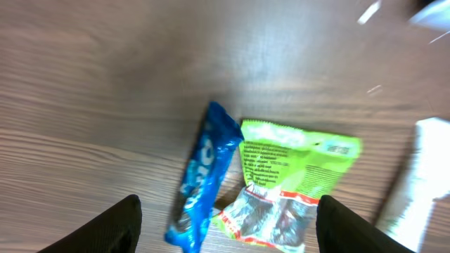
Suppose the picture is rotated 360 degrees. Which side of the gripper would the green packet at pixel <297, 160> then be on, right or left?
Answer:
right
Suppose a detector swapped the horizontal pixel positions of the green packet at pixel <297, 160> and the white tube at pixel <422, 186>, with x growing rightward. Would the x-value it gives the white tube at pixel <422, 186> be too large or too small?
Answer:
too small
